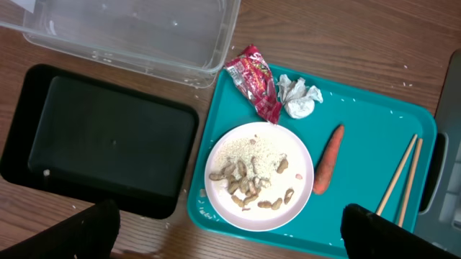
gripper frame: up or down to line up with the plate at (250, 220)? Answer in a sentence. You'd move down.
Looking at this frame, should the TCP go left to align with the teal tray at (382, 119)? No
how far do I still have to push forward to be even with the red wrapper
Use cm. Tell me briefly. Roughly 31.8 cm.
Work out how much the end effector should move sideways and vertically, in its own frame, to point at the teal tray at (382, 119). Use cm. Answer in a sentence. Move 28.0 cm right and 10.0 cm down.
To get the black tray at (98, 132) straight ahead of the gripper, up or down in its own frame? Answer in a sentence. The gripper should go down.
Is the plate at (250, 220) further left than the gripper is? No
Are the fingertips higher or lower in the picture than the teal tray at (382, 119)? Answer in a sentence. In the picture, the fingertips appear lower than the teal tray at (382, 119).
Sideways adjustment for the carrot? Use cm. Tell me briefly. Around 15.9 cm right.
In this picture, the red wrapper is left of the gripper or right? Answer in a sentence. I'm going with right.
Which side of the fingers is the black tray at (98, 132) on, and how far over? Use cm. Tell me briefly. For the black tray at (98, 132): 22.5 cm left.
